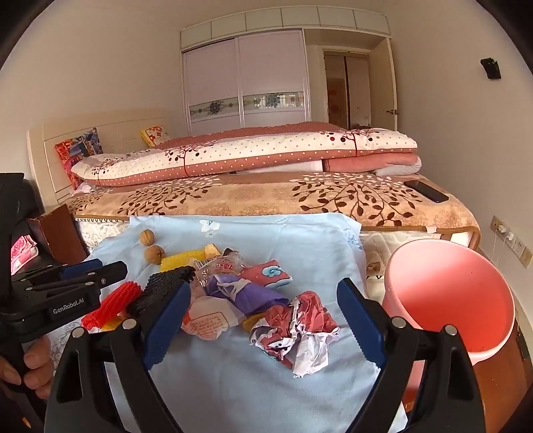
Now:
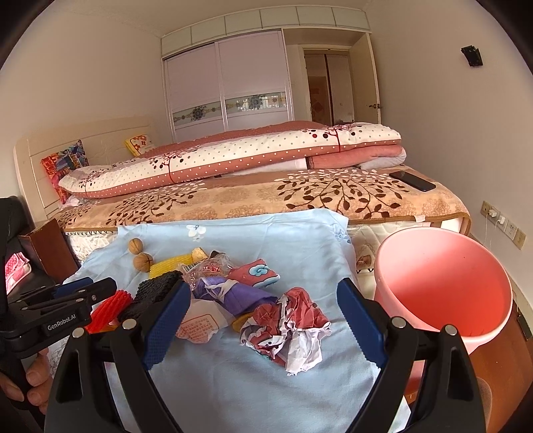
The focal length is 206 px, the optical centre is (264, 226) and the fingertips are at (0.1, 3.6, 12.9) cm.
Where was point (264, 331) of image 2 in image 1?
[275, 332]
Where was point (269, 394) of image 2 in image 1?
[274, 395]
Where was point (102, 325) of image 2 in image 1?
[109, 317]
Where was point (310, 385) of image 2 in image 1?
[315, 388]
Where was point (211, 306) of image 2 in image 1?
[222, 304]
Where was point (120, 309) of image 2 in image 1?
[129, 301]
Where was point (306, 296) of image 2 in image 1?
[317, 300]
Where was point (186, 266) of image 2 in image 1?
[199, 262]
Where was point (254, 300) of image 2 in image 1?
[265, 301]
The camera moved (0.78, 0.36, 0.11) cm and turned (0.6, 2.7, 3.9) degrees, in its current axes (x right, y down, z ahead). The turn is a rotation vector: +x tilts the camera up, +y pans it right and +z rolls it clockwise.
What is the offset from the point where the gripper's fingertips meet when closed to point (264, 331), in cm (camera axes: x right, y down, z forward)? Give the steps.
Match in image 1: (275, 332)
Lens distortion: small
Corrected for the turn = (275, 332) rotated by (-0.6, -2.7, -3.9) degrees = (273, 334)
Parallax in x = 273 - 264 = 9 px, too small to triangulate
Depth ≈ 15.6 cm
Right of the camera ≈ 0.0 cm
Down from the camera ≈ 8.7 cm
From the fingertips = (right, down, depth) - fingertips = (0.0, 8.7, 15.6) - (0.1, 3.6, 12.9) = (-0.1, 5.1, 2.7) cm
Is that point where the fingertips would close? no
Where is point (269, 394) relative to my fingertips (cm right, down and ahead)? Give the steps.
Match in image 1: (274, 395)
Lens distortion: too large to triangulate
Depth ≈ 13.2 cm
Right of the camera ≈ 0.4 cm
Down from the camera ≈ 14.4 cm
From the fingertips = (right, down, depth) - fingertips = (0.4, 14.4, 13.2) - (0.1, 3.6, 12.9) = (0.3, 10.8, 0.3) cm
Is that point where the fingertips would close? no
